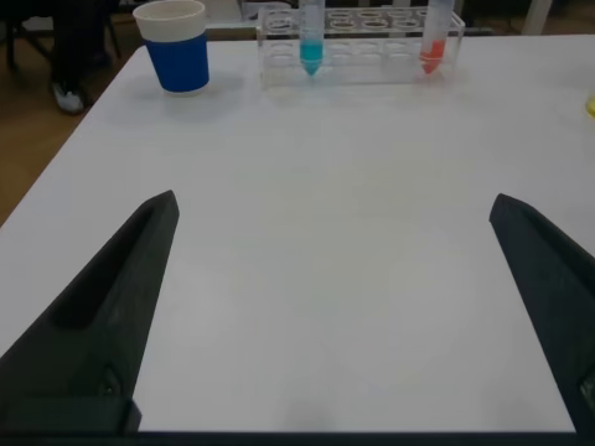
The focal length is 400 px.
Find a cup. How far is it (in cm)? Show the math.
Position in the image: (187, 74)
Edges: (147, 49), (205, 46)
Size in pixels = sqrt((205 - 147)^2 + (49 - 46)^2) = 58 px
Physical size: about 6.3 cm
Distance = focal length * physical size / size in pixels = 400 * 6.3 / 58 = 43.4 cm
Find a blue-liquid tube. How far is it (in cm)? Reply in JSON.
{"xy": [314, 43], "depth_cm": 46.5}
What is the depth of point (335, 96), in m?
0.478
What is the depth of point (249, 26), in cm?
195.3
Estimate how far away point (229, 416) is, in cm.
21.5
